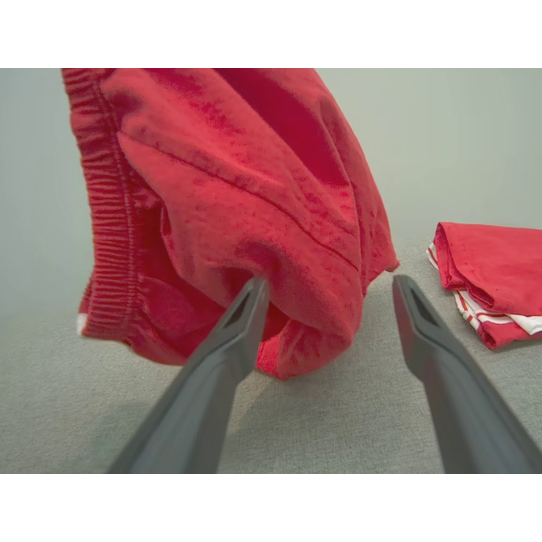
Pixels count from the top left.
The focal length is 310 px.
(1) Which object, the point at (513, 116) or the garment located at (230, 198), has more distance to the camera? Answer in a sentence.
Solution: The point at (513, 116), it's more distant.
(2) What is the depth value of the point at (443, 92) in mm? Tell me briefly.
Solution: 641 mm from the camera.
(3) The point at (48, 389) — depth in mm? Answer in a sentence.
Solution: The point at (48, 389) sits about 359 mm away.
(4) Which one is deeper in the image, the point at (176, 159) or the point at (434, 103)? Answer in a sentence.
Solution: The point at (434, 103) is more distant.
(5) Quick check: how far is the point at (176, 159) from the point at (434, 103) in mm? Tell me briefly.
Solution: Somewhere around 742 mm.
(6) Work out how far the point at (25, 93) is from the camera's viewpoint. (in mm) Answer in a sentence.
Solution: The point at (25, 93) sits about 721 mm away.
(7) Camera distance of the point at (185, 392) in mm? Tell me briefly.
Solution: 72 mm.
